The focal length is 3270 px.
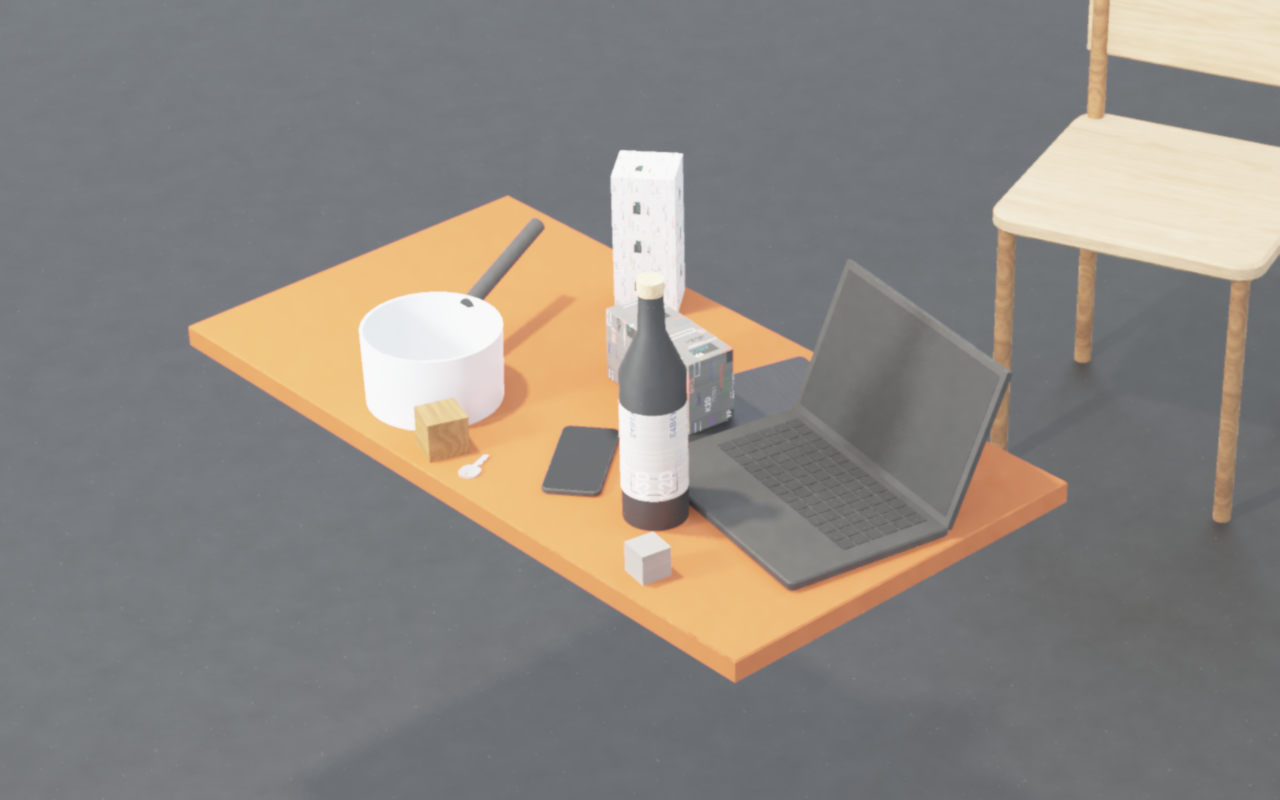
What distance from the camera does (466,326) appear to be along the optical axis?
3.97 meters

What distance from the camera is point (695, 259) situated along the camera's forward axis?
5.96 m

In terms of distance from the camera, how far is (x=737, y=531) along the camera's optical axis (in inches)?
143.11

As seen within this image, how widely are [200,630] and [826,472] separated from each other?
1533 mm

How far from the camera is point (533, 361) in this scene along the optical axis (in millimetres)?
3999

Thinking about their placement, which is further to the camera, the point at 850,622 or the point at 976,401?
the point at 850,622

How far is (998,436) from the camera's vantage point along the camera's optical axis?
528.6 centimetres

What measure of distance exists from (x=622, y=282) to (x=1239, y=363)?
1.33 m

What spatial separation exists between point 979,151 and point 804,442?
2.62 m

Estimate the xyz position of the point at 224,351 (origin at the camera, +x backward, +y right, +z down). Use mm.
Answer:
(-4048, -514, -60)

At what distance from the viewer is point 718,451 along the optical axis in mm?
3783

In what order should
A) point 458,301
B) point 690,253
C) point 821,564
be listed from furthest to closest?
point 690,253
point 458,301
point 821,564

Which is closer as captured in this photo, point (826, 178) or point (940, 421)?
point (940, 421)

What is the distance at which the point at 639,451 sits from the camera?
3613 mm

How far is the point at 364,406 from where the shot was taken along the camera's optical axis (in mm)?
3914

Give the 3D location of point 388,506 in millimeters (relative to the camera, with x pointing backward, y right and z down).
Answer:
(-5254, -404, 171)

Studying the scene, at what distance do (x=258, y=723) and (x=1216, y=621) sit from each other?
1439 mm

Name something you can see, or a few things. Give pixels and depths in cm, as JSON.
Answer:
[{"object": "laptop", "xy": [855, 443], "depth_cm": 376.8}, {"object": "bottle", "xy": [653, 419], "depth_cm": 358.9}]
